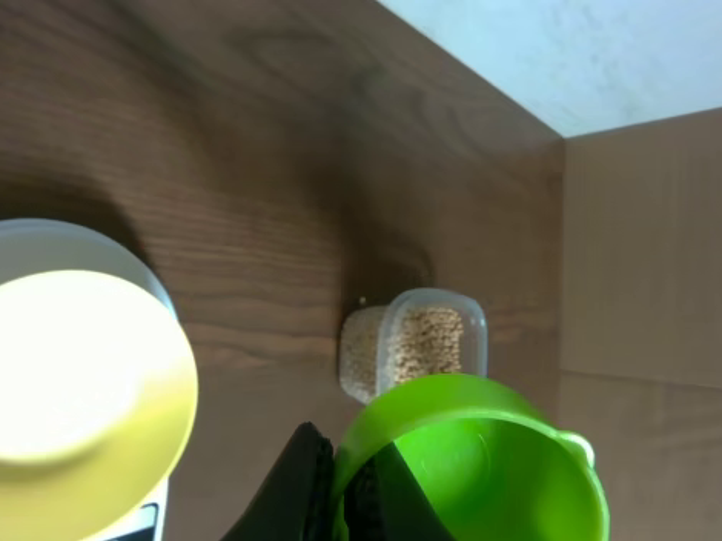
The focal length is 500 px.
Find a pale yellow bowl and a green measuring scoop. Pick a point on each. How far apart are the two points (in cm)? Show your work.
Pale yellow bowl: at (45, 401), depth ≈ 23.5 cm
Green measuring scoop: at (503, 469), depth ≈ 10.0 cm
Difference in the image plane ≈ 17.5 cm
Depth difference = 23.5 - 10.0 = 13.5 cm
Straight-line distance = √(difference in the image plane² + depth difference²) = √(17.5² + 13.5²) = 22.1 cm
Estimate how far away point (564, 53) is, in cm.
60.6
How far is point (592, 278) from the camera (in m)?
0.84
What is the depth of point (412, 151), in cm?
53.9
